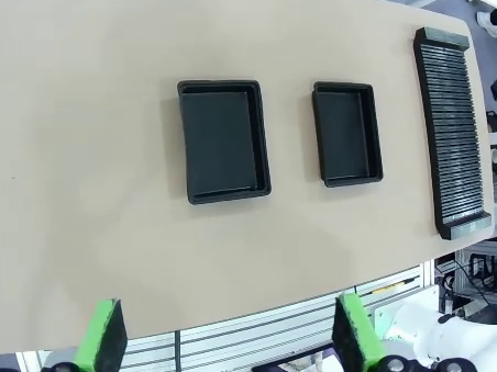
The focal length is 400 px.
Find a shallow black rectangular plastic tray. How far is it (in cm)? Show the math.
Position in the image: (222, 112)
Opposite edges: (185, 143), (264, 136)
Size in pixels = sqrt((264 - 185)**2 + (143 - 136)**2) = 79 px
Physical size ~ 12.9 cm
Distance = focal length * physical size / size in pixels = 400 * 12.9 / 79 = 65.3 cm
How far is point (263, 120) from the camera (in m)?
0.638
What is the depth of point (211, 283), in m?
0.633
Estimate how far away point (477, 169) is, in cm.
85.1
